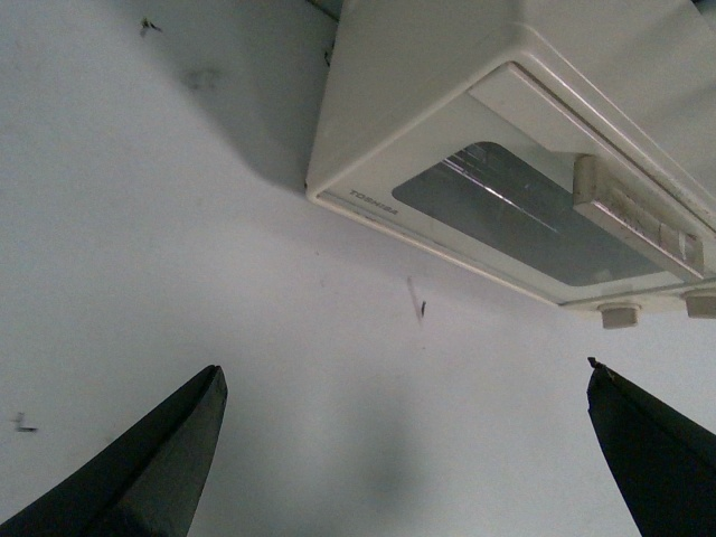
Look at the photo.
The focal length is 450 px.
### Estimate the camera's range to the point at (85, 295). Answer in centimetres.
24.9

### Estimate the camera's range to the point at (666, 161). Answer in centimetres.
21.0

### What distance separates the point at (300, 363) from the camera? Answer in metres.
0.312

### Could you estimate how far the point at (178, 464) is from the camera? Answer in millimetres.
79

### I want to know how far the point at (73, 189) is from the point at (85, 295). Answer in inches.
2.5

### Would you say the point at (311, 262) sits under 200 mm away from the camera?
No.

